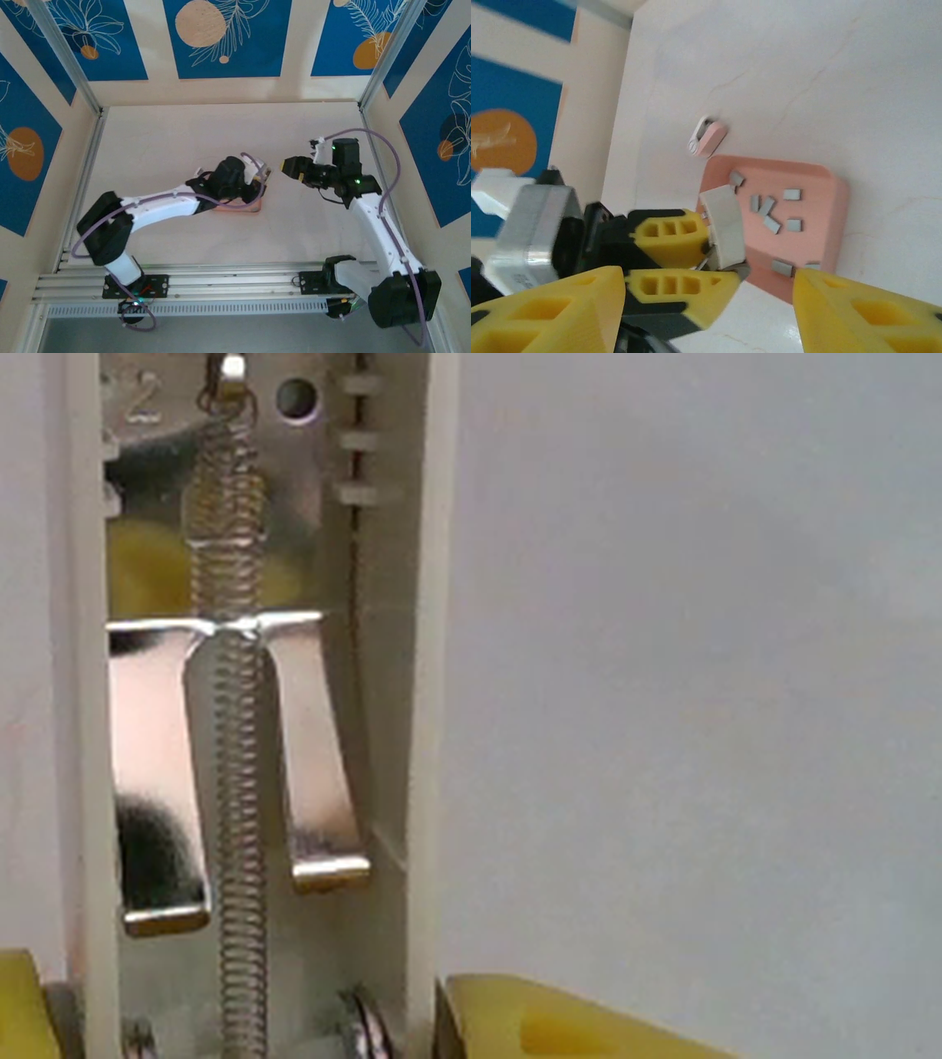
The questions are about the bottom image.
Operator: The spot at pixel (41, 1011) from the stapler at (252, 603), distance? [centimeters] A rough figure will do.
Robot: 3 cm
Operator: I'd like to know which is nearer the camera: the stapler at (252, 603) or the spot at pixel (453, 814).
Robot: The stapler at (252, 603)
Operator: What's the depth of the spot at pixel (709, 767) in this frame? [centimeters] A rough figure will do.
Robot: 30 cm
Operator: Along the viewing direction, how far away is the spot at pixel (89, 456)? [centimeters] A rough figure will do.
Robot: 6 cm
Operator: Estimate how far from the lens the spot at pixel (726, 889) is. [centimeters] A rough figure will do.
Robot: 29 cm
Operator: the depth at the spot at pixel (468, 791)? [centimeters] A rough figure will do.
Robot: 28 cm
